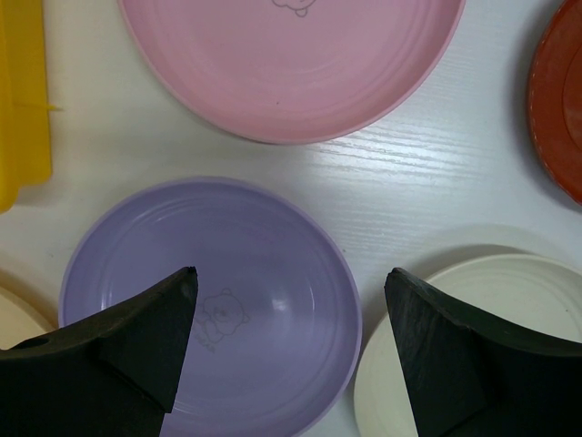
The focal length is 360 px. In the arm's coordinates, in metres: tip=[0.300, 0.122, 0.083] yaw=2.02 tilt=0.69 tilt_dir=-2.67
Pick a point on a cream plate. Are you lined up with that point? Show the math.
Cream plate: pixel (524, 287)
Where the gripper would land if lowered straight down: (294, 233)
Offset right in the picture ≈ 0.162 m
Offset up in the picture ≈ -0.041 m
Picture right, in the arm's axes = (cos(yaw), sin(yaw)) = (cos(2.02), sin(2.02)) = (-0.434, 0.901)
Picture up, in the arm's axes = (-sin(yaw), cos(yaw)) = (-0.901, -0.434)
Move = offset right · picture right + offset up · picture up = 0.162 · (-0.434, 0.901) + (-0.041) · (-0.901, -0.434) = (-0.033, 0.164) m
Goal = tip + move = (0.300, 0.122) + (-0.033, 0.164) = (0.267, 0.286) m
Length of the move = √((-0.033)² + 0.164²) = 0.167 m
Lined up (within 0.02 m)? 0.167 ≥ 0.02, so no
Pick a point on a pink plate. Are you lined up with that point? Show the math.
Pink plate: pixel (291, 64)
Where the gripper would land if lowered straight down: (294, 233)
Offset right in the picture ≈ -0.002 m
Offset up in the picture ≈ 0.107 m
Picture right, in the arm's axes = (cos(yaw), sin(yaw)) = (cos(2.02), sin(2.02)) = (-0.434, 0.901)
Picture up, in the arm's axes = (-sin(yaw), cos(yaw)) = (-0.901, -0.434)
Move = offset right · picture right + offset up · picture up = -0.002 · (-0.434, 0.901) + 0.107 · (-0.901, -0.434) = (-0.096, -0.048) m
Goal = tip + move = (0.300, 0.122) + (-0.096, -0.048) = (0.204, 0.074) m
Length of the move = √((-0.096)² + (-0.048)²) = 0.107 m
Lined up (within 0.02 m)? 0.107 ≥ 0.02, so no
